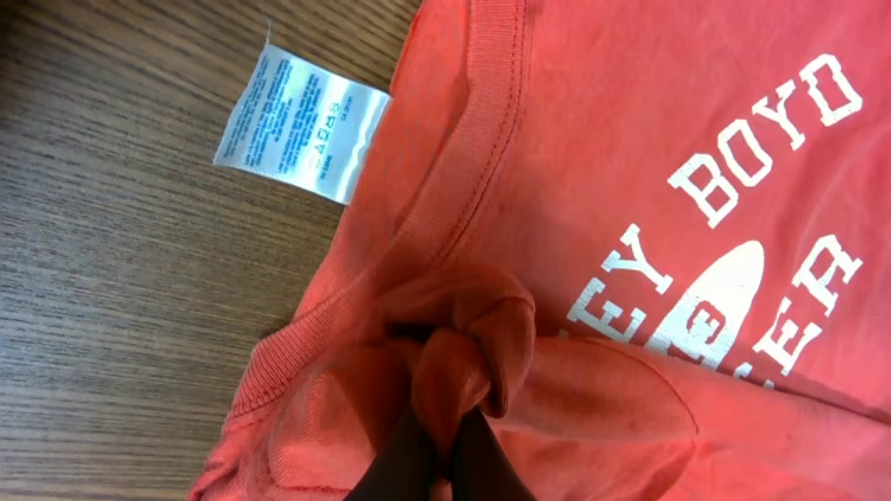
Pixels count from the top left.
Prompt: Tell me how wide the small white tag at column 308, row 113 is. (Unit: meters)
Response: About 0.036 meters.

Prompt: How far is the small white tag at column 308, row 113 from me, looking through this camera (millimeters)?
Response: About 127 millimeters.

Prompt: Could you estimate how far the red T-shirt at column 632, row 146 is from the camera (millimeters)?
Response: About 170 millimeters.

